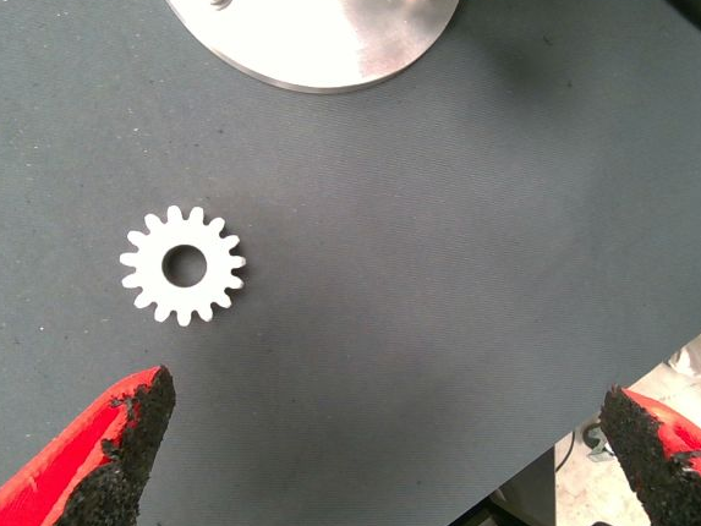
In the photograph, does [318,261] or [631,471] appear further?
[318,261]

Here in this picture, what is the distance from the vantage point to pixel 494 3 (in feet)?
0.726

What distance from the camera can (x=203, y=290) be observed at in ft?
0.540

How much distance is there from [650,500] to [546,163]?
177 millimetres

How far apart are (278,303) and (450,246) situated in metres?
0.082

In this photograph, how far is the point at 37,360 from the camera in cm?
17.1

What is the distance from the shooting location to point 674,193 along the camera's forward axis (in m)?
0.252

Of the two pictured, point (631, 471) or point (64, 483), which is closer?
point (64, 483)

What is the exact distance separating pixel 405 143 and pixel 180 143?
9.4 cm

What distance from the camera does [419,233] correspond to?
21.3 centimetres

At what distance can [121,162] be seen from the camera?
0.179m

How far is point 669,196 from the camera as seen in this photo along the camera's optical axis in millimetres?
251

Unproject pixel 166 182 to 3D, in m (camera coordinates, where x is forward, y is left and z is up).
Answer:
(0.183, 0.071, 0.031)

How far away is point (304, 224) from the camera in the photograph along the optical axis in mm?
198

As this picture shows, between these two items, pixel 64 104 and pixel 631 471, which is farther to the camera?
pixel 64 104

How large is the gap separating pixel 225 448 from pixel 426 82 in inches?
6.99

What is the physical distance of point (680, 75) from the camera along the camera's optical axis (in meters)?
0.252

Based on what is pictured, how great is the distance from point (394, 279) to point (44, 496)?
0.159 meters

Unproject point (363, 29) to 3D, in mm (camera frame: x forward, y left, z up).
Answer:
(196, -5, 95)

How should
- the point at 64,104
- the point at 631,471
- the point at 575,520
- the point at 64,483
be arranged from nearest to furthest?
the point at 64,483 → the point at 631,471 → the point at 64,104 → the point at 575,520

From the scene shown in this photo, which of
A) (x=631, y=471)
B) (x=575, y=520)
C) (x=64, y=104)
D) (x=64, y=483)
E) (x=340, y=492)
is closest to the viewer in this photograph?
(x=64, y=483)

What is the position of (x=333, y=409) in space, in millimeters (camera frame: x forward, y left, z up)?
(202, 7, -63)

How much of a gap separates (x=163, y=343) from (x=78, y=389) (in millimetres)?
35
